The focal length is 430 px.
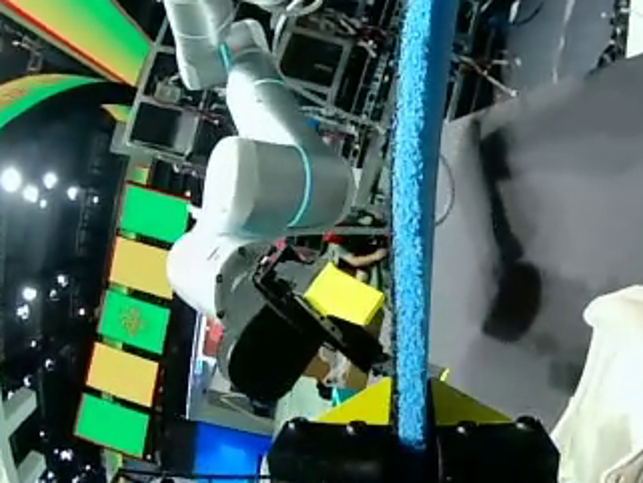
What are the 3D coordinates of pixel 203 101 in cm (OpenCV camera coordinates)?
(-70.5, -77.1, 227.1)

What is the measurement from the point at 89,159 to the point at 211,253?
7135 mm

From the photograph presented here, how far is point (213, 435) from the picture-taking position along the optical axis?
6.88 m

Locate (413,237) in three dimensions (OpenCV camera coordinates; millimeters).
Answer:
(17, -1, 80)

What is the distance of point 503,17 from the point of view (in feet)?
7.95

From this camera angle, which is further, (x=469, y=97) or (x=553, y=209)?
(x=469, y=97)

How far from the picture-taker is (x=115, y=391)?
702.5 centimetres

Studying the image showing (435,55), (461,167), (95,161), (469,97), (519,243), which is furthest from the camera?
(95,161)

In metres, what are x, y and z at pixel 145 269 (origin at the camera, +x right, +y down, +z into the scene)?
(-3.228, 0.509, 7.216)

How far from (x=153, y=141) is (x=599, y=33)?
2.36 metres

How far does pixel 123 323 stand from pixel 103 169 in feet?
8.87

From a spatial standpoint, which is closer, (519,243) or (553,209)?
(553,209)

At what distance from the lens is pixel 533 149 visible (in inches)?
20.96

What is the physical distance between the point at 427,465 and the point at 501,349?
1.591 feet

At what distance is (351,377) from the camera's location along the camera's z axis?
2.90 m

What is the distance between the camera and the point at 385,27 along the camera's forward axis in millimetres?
2394

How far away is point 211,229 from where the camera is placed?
0.46 meters

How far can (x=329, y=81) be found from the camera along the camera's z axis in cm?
237.6

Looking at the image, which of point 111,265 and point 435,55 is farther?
point 111,265

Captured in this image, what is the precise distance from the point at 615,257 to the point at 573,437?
0.20 m

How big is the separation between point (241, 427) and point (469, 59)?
687.8 centimetres

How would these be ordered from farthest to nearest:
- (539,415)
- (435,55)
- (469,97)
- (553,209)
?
(469,97) → (553,209) → (539,415) → (435,55)

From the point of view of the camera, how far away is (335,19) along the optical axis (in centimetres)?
227.6
